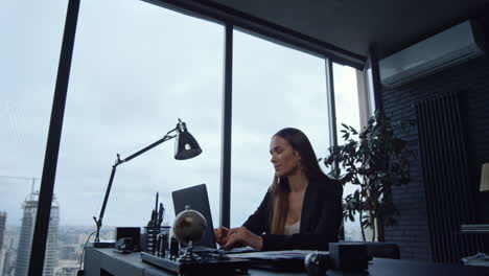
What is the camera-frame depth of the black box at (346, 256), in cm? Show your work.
Edges: (329, 256), (368, 256)
Real size across the line of sight ≈ 10.1 cm
Apparent size = 368 − 329 = 39 px
Focal length ≈ 340 px
Distance from the camera = focal length × real size ÷ apparent size = 340 × 10.1 ÷ 39 = 88.1 cm
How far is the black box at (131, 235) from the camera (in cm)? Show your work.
Edges: (115, 238), (141, 238)
Real size across the line of sight ≈ 14.6 cm
Apparent size = 141 − 115 = 26 px
Distance from the camera = focal length × real size ÷ apparent size = 340 × 14.6 ÷ 26 = 190.9 cm
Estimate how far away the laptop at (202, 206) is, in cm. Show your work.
Edges: (190, 186), (200, 246)
Real size across the line of sight ≈ 21.8 cm
Apparent size = √((200 − 190)² + (246 − 186)²) = 61 px
Distance from the camera = focal length × real size ÷ apparent size = 340 × 21.8 ÷ 61 = 121.5 cm
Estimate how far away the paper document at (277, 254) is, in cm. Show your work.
Edges: (226, 256), (329, 253)
Real size across the line of sight ≈ 29.1 cm
Apparent size = √((329 − 226)² + (256 − 253)²) = 103 px
Distance from the camera = focal length × real size ÷ apparent size = 340 × 29.1 ÷ 103 = 96.1 cm
